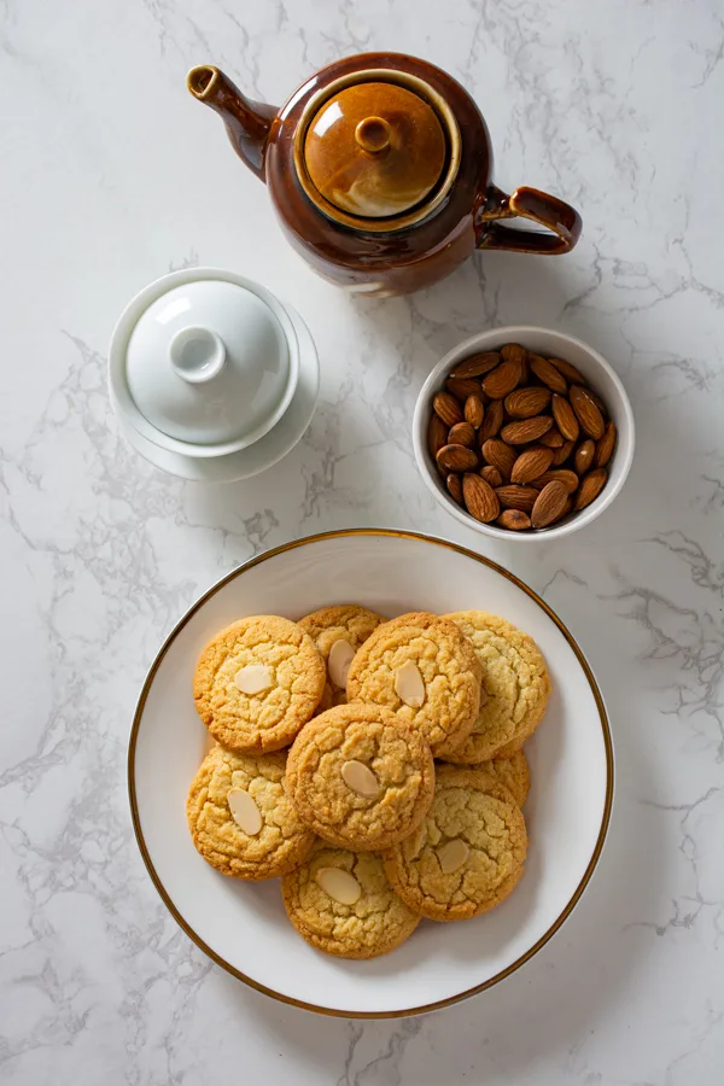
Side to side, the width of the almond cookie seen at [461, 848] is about 7.4 cm.
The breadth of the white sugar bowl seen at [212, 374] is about 10.0 cm.
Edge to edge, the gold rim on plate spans 24.0 cm.
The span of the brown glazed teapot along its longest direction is 18.0 cm.
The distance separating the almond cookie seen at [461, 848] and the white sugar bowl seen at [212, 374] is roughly 25.5 cm.
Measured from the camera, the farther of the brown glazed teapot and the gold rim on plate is the gold rim on plate.
